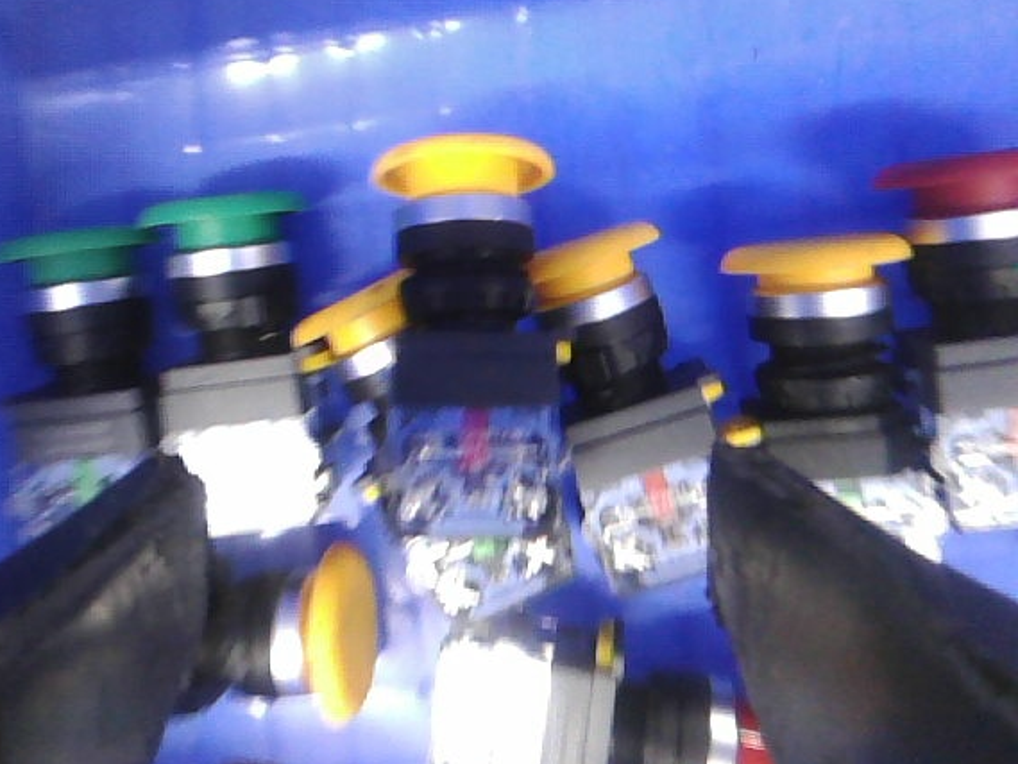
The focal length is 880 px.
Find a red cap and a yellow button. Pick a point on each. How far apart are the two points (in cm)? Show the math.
Red cap: at (956, 186), depth ~ 17.9 cm
Yellow button: at (448, 161), depth ~ 17.3 cm
Offset in the image plane ~ 10.3 cm
Depth offset = 17.9 - 17.3 = 0.6 cm
Distance = sqrt(offset in the image plane**2 + depth offset**2) = sqrt(10.3**2 + 0.6**2) = 10.3 cm
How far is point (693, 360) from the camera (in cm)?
20.6
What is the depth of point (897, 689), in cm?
7.3
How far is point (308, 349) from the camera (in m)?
0.199
